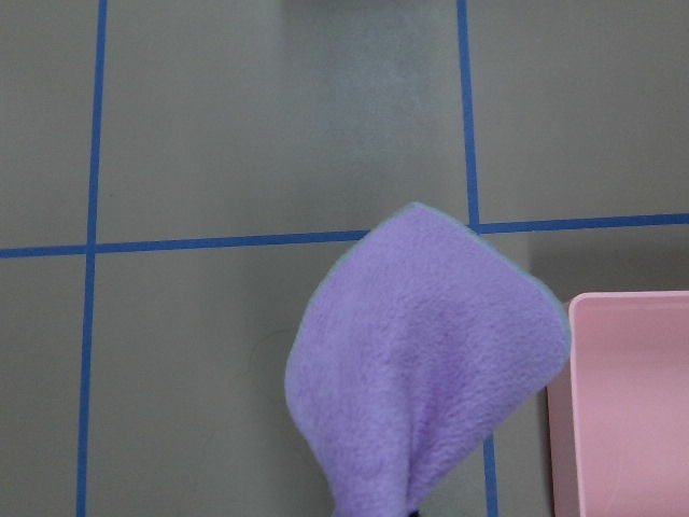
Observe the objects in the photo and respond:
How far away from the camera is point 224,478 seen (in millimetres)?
489

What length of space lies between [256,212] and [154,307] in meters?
0.145

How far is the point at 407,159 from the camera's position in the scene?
511 millimetres

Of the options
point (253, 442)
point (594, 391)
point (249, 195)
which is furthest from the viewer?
point (249, 195)

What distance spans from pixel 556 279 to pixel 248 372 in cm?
31.6

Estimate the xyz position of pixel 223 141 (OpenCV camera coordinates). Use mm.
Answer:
(-131, -124, 534)

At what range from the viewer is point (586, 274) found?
0.479m

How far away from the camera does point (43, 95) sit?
56.3cm

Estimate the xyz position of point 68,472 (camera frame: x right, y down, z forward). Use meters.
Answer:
(-0.282, 0.219, 0.504)

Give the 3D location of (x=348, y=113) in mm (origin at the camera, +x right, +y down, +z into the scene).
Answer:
(3, -151, 523)

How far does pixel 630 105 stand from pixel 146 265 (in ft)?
1.703

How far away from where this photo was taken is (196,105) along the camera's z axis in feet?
1.779

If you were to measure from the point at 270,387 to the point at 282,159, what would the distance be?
9.20 inches

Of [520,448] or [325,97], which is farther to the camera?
[325,97]

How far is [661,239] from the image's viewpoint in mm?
476

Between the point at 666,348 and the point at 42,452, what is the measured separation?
621mm

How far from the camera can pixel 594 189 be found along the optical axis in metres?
0.488

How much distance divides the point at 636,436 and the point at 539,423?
0.277 feet

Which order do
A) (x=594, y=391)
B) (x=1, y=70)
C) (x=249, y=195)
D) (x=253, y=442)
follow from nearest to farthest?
(x=594, y=391)
(x=253, y=442)
(x=249, y=195)
(x=1, y=70)

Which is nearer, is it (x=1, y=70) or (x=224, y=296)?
(x=224, y=296)

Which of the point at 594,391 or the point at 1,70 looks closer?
the point at 594,391

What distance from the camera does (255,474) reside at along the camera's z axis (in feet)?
1.597

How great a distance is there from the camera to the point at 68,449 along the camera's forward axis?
507 mm
